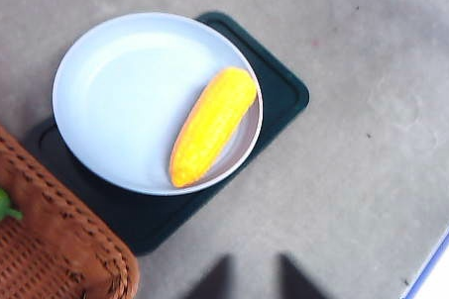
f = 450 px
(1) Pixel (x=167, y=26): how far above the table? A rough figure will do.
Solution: It's 2 centimetres up.
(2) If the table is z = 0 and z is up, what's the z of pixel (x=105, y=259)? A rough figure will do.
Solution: It's 6 centimetres up.
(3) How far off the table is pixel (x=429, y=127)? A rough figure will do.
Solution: It's 0 centimetres up.
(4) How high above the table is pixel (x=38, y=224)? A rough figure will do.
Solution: Its height is 3 centimetres.
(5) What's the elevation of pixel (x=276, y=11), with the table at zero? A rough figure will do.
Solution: Its height is 0 centimetres.
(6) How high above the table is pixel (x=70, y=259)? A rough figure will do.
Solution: It's 2 centimetres up.
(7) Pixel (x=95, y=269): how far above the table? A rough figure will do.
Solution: It's 4 centimetres up.
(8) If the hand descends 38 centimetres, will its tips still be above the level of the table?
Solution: no
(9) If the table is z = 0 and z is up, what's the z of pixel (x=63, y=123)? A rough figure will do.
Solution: It's 3 centimetres up.
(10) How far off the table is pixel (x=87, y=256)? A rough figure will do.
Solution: It's 4 centimetres up.
